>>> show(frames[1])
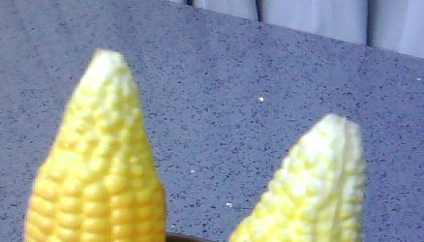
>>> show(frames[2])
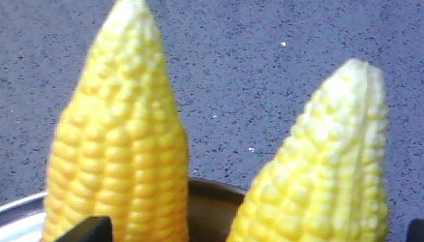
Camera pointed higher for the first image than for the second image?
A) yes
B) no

A)

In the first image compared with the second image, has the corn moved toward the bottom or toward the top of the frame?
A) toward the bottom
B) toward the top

A)

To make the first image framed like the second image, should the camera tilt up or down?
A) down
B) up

A)

